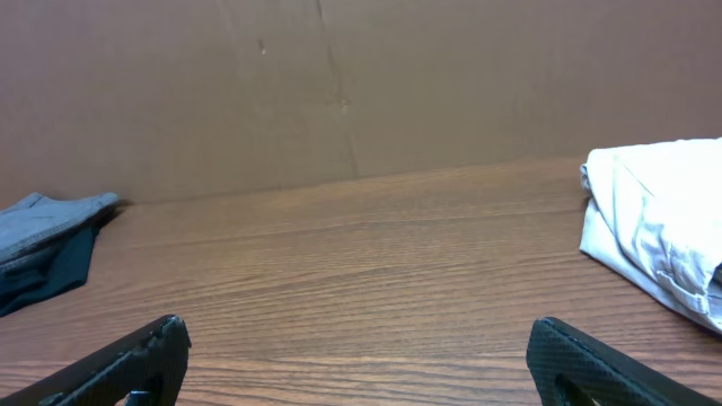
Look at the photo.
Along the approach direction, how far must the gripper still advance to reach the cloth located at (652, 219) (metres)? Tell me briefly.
To be level with the cloth located at (652, 219), the gripper must still advance 0.204 m.
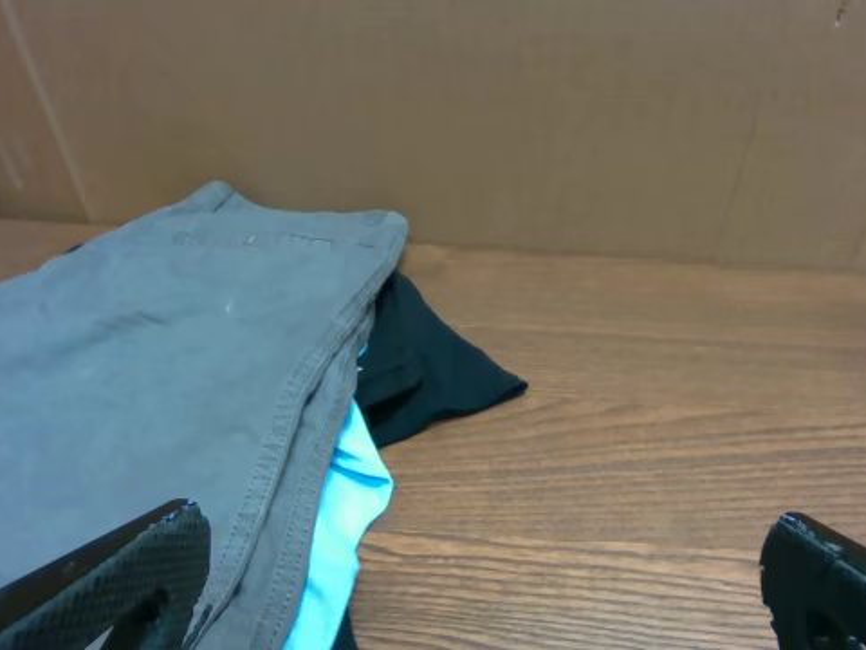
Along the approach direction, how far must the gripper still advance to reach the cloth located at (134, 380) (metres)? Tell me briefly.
To be level with the cloth located at (134, 380), the gripper must still advance 0.210 m.
